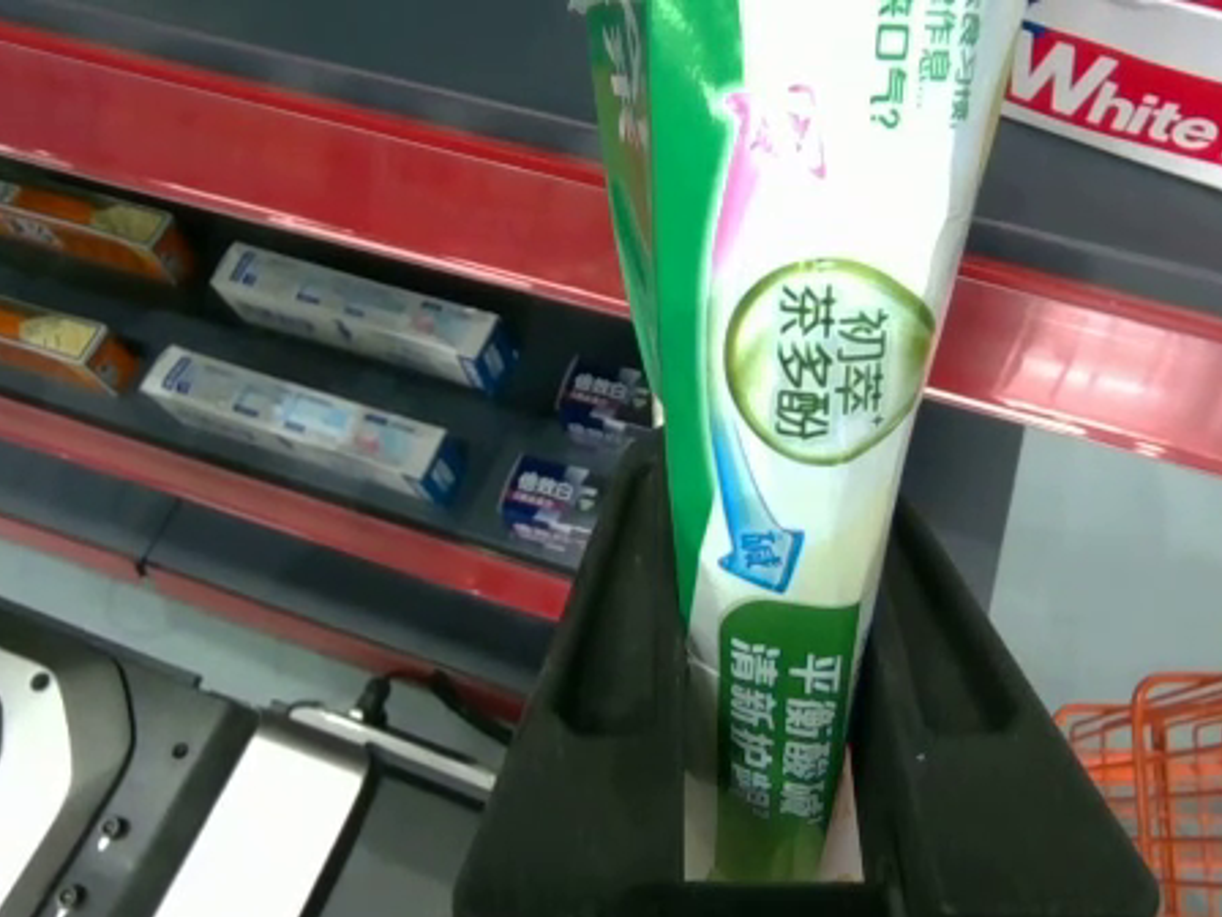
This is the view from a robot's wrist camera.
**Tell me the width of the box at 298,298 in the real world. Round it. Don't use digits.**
five centimetres

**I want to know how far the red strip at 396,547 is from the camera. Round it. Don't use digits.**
sixty-seven centimetres

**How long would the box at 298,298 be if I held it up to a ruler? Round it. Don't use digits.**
twenty-three centimetres

